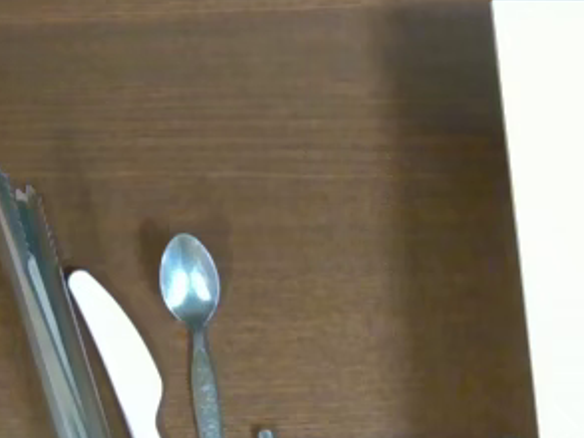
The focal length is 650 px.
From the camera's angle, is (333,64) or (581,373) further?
(333,64)

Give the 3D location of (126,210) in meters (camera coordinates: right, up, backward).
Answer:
(-0.086, 0.005, -0.327)

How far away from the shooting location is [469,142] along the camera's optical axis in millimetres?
356

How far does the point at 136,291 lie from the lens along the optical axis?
12.32 inches

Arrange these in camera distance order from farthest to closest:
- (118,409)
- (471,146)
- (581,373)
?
1. (471,146)
2. (581,373)
3. (118,409)

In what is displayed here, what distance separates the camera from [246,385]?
11.89 inches

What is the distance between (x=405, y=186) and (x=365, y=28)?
0.313 ft

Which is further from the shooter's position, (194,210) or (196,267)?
(194,210)

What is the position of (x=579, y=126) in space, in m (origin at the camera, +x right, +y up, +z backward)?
(0.141, 0.046, -0.359)

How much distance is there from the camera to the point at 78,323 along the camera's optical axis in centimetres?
30.5

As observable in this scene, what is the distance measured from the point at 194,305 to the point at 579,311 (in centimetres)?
17.9

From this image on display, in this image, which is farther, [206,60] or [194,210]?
[206,60]

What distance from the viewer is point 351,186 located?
342mm

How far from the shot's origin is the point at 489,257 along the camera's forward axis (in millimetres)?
335

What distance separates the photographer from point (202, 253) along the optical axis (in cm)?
30.1

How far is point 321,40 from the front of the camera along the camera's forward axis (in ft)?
1.219

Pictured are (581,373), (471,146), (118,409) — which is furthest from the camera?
(471,146)

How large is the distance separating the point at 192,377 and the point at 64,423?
64mm

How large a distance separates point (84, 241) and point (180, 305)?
0.063 meters

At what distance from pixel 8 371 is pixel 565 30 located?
0.305 meters

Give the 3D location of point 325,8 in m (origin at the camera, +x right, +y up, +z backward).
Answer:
(0.017, 0.118, -0.379)

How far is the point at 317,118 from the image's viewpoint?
35.4 centimetres

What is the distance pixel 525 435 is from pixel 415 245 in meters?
0.098
